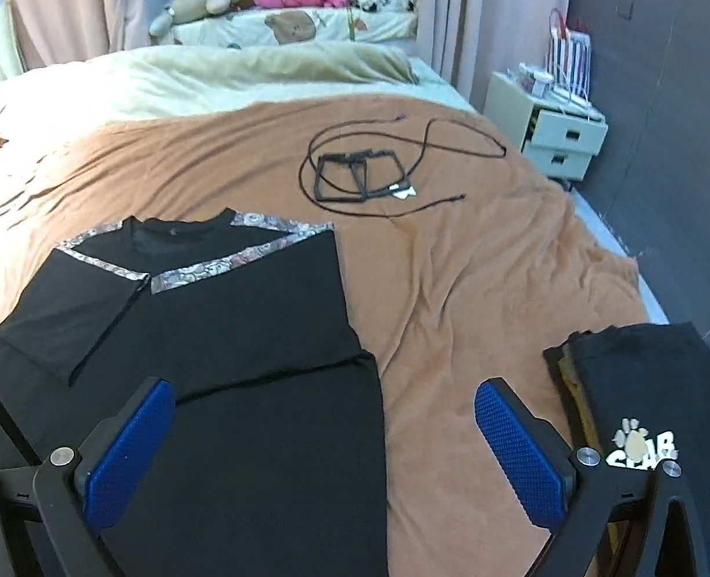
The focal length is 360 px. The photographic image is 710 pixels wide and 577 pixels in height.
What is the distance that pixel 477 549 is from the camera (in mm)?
284

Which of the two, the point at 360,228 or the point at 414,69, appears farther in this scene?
the point at 414,69

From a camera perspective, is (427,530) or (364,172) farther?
(364,172)

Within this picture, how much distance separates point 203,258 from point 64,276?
0.27 meters

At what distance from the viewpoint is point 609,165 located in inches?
45.93

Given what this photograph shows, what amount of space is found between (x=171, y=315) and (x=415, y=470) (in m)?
0.36

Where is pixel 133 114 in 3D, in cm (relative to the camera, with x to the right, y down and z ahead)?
(-60.8, -49.0, 79.9)

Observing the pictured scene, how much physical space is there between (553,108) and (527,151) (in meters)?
0.21

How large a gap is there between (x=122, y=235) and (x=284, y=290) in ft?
1.12

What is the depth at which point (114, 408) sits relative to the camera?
353 millimetres

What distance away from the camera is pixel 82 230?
0.57 m

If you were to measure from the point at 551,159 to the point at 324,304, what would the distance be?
127.5 centimetres

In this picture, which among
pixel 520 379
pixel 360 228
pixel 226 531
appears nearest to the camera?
pixel 226 531

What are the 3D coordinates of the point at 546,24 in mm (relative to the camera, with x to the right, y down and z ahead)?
(850, -1109, 1093)

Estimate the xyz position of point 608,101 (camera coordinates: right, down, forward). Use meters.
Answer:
(1.042, -0.736, 1.061)

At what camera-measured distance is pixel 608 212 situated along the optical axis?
123.8cm

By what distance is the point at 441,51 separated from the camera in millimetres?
1248

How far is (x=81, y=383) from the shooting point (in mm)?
367

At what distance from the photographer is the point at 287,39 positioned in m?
1.23

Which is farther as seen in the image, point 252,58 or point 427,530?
point 252,58

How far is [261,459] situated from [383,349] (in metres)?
0.19

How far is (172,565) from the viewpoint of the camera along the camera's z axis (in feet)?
0.81

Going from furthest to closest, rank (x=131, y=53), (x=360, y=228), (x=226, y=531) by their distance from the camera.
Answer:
(x=131, y=53)
(x=360, y=228)
(x=226, y=531)
